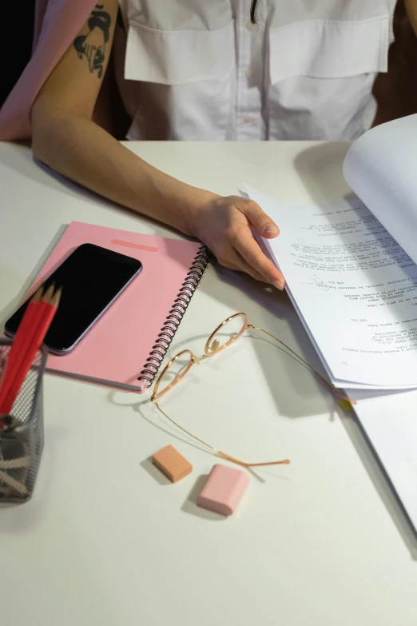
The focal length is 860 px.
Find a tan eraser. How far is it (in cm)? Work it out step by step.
Pixel: (172, 464)
Edges: (155, 452), (187, 475)
Span in the image = √((187 - 155)² + (475 - 452)²) = 39 px
Actual span ≈ 2.9 cm
Depth = focal length · actual span / span in the image = 860 · 2.9 / 39 = 63.9 cm
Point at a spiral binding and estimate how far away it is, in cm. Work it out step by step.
Pixel: (174, 317)
Edges: (144, 381), (206, 249)
Span in the image = √((206 - 144)² + (381 - 249)²) = 146 px
Actual span ≈ 12.7 cm
Depth = focal length · actual span / span in the image = 860 · 12.7 / 146 = 74.8 cm
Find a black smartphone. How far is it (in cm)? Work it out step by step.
Pixel: (83, 293)
Edges: (13, 335), (120, 255)
Span in the image = √((120 - 13)² + (335 - 255)²) = 134 px
Actual span ≈ 11.8 cm
Depth = focal length · actual span / span in the image = 860 · 11.8 / 134 = 75.7 cm
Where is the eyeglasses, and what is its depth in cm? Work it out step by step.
Pixel: (210, 351)
Edges: (157, 378), (354, 400)
Span in the image = √((354 - 157)² + (400 - 378)²) = 198 px
Actual span ≈ 16.5 cm
Depth = focal length · actual span / span in the image = 860 · 16.5 / 198 = 71.7 cm
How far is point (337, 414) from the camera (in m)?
0.680
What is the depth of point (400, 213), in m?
0.803
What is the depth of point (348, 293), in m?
0.774
